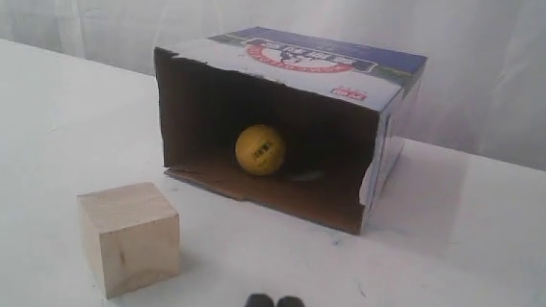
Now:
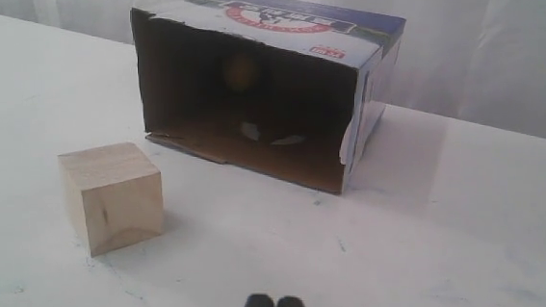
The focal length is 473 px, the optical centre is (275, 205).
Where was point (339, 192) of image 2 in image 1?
[358, 233]
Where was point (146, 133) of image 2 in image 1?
[165, 168]
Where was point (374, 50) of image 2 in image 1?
[395, 92]
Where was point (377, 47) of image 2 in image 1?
[398, 88]
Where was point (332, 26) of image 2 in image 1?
[353, 65]
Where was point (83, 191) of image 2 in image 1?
[101, 234]
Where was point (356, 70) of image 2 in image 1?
[378, 113]
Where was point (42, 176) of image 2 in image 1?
[62, 212]
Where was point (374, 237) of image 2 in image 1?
[394, 282]
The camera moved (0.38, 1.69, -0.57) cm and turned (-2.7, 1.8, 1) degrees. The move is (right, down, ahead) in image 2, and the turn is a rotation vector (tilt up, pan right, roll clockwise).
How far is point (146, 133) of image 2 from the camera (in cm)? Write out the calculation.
In image 1: (165, 168)
Lens distortion: small
Without the rotation = (165, 168) rotated by (2.7, -1.8, -1) degrees = (148, 147)
Disparity in y = 147 − 133 = 14 px
Pixels from centre = 147 − 205 = -58 px
Depth = (focal length × move down − pixels from centre × move ahead) ÷ disparity = (473 × 1.69 − (-58) × (-0.57)) ÷ 14 = (799.37 − 33.06) ÷ 14 = 766.31 ÷ 14 = 54.7 cm
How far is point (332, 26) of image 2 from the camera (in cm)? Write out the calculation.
In image 1: (353, 65)
Lens distortion: small
Without the rotation = (353, 65) rotated by (2.7, -1.8, -1) degrees = (336, 40)
Disparity in y = 40 − 26 = 14 px
Pixels from centre = 40 − 205 = -165 px
Depth = (focal length × move down − pixels from centre × move ahead) ÷ disparity = (473 × 1.69 − (-165) × (-0.57)) ÷ 14 = (799.37 − 94.05) ÷ 14 = 705.32 ÷ 14 = 50.4 cm
